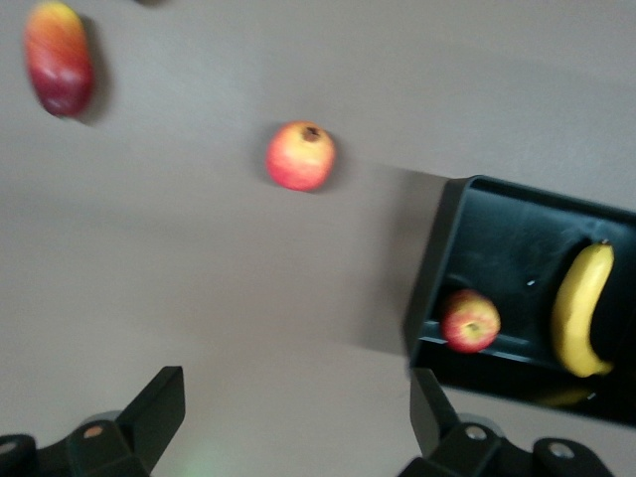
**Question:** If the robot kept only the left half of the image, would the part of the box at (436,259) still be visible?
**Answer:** no

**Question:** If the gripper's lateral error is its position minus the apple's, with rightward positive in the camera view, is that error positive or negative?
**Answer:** negative

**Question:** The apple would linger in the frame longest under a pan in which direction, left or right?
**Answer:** right

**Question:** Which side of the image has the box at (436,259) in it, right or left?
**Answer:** right

